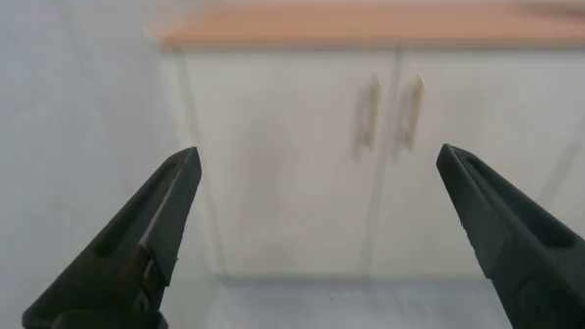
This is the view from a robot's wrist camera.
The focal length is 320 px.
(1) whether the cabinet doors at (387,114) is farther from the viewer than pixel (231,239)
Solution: No
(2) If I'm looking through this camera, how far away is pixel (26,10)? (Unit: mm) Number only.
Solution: 363
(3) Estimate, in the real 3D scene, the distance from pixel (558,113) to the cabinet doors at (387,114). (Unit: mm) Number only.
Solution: 364
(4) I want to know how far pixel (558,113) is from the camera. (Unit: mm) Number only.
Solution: 665
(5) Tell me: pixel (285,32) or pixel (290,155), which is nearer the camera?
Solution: pixel (285,32)
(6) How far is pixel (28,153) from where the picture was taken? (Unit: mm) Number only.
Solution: 362
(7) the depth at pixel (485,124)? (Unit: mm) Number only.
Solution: 680
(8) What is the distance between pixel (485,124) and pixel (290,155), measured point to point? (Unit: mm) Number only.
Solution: 424
